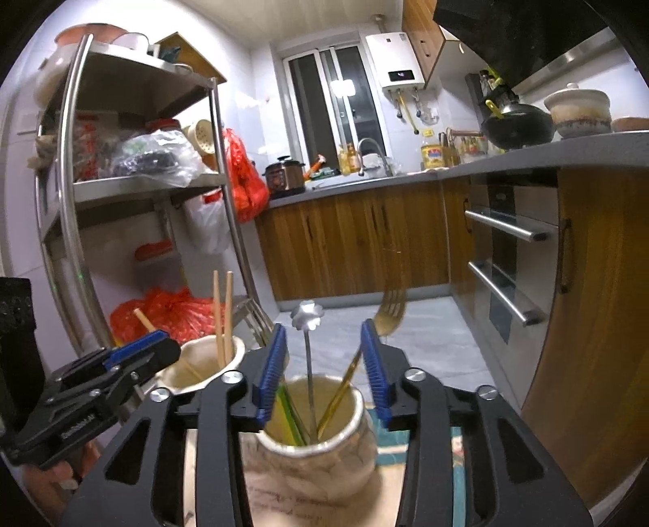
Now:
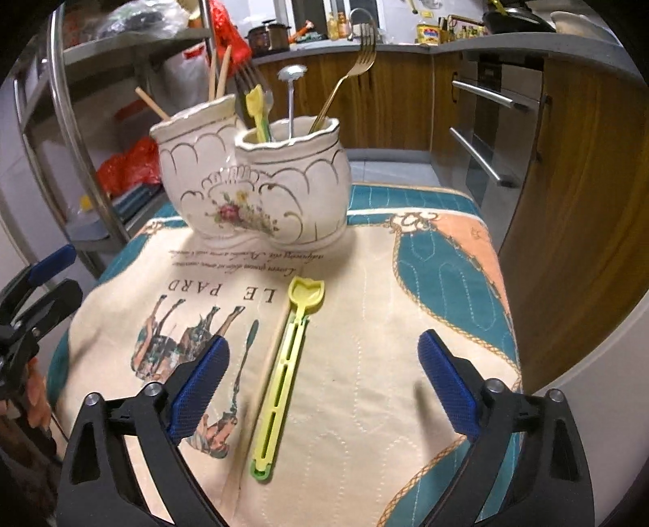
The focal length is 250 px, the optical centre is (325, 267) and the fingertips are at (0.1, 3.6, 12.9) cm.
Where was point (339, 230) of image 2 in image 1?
[365, 480]
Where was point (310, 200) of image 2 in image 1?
[335, 483]
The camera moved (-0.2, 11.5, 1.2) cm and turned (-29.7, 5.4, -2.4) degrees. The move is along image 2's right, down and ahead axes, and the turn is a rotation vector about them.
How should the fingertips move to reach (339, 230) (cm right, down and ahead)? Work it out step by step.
Same point in image 1: (365, 480)
Lens distortion: too large to triangulate
Depth ≈ 21.0 cm
Right of the camera = (x − centre x) × depth / focal length = (339 − 325) × 21.0 / 250 = 1.2 cm
Down from the camera = (y − centre y) × depth / focal length = (230 − 267) × 21.0 / 250 = -3.1 cm
From the fingertips = (right, down, depth) − fingertips = (1.2, -3.1, 21.0) − (0.1, 3.6, 12.9) = (1.1, -6.7, 8.1) cm
Between the fingers? no
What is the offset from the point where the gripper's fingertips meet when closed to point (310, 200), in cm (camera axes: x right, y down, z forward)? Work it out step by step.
Same point in image 1: (335, 483)
Lens distortion: too large to triangulate
Depth ≈ 16.7 cm
Right of the camera = (x − centre x) × depth / focal length = (310 − 325) × 16.7 / 250 = -1.0 cm
Down from the camera = (y − centre y) × depth / focal length = (200 − 267) × 16.7 / 250 = -4.5 cm
From the fingertips = (right, down, depth) − fingertips = (-1.0, -4.5, 16.7) − (0.1, 3.6, 12.9) = (-1.1, -8.1, 3.8) cm
Between the fingers? no
